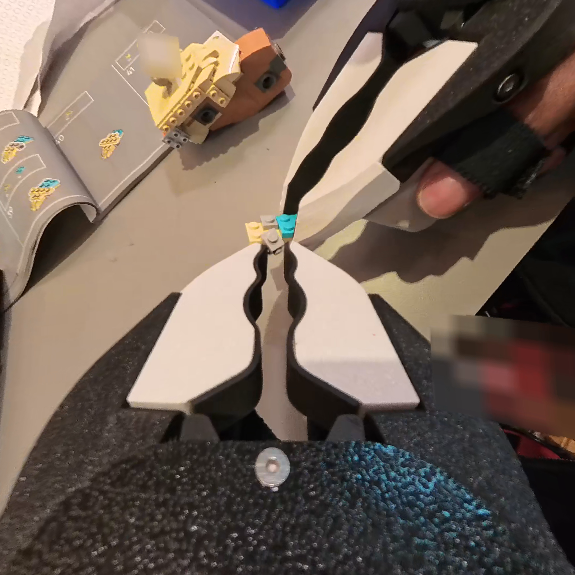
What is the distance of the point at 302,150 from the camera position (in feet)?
0.461

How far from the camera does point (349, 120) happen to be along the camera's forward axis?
0.130 meters

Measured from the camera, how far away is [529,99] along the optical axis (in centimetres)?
9.3

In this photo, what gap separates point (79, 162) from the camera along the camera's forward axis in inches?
9.77

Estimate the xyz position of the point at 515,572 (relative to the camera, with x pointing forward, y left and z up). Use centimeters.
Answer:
(4.3, -3.1, -3.8)

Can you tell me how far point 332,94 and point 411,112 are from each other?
0.056 metres

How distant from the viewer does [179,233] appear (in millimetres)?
223

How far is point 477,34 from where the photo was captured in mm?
84

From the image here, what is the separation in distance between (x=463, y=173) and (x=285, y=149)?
0.142m

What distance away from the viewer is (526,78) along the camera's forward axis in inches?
3.14

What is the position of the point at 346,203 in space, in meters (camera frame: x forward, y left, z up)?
(0.113, -0.023, 0.034)

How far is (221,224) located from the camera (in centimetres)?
21.6

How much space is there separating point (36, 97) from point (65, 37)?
7.3 cm

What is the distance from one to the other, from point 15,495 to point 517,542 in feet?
0.267

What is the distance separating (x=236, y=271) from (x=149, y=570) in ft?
0.253

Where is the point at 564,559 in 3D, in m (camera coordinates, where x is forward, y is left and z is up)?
(0.048, -0.041, -0.040)

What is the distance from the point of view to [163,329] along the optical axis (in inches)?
3.15

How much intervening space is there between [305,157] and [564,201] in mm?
155
